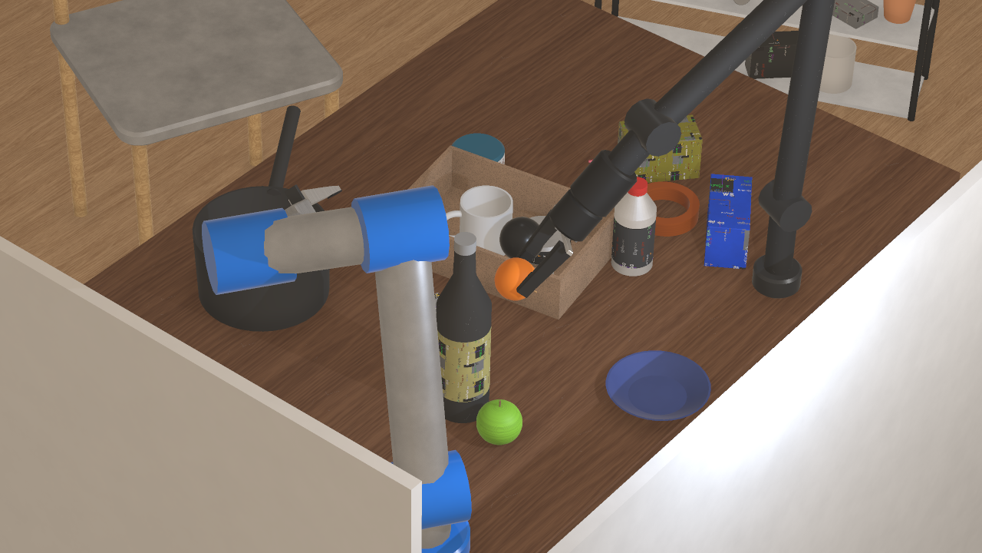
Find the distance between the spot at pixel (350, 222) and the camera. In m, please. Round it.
3.4 m.
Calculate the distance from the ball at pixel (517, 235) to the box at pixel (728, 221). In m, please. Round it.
0.3 m.
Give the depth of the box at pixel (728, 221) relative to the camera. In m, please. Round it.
4.0 m.
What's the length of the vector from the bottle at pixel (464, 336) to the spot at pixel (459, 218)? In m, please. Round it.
0.4 m.
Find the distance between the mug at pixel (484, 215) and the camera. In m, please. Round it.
4.1 m.
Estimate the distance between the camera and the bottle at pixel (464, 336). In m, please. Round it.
3.7 m.
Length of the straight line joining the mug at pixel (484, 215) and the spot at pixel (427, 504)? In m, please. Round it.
0.7 m.
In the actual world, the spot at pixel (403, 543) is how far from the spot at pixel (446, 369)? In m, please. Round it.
0.5 m.
